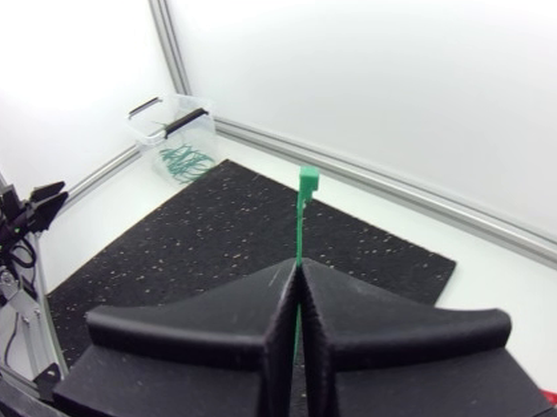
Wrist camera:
<question>What's the straight distance from the spot at column 142, row 242 over to the spot at column 449, row 302?
a) 91 centimetres b) 59 centimetres</question>
<answer>b) 59 centimetres</answer>
<question>Could you estimate how far the spot at column 176, row 270 is from the camera?
a) 29 centimetres b) 98 centimetres c) 53 centimetres</question>
<answer>c) 53 centimetres</answer>
<question>Range to the spot at column 435, row 218?
a) 50 centimetres b) 29 centimetres</question>
<answer>a) 50 centimetres</answer>
<question>Any idea how far the spot at column 286, row 167 is from the spot at column 212, row 194?
a) 19 centimetres b) 40 centimetres</question>
<answer>a) 19 centimetres</answer>
<question>distance from the spot at column 435, row 218 to the spot at column 212, row 198?
a) 29 centimetres b) 11 centimetres c) 18 centimetres d) 47 centimetres</question>
<answer>d) 47 centimetres</answer>
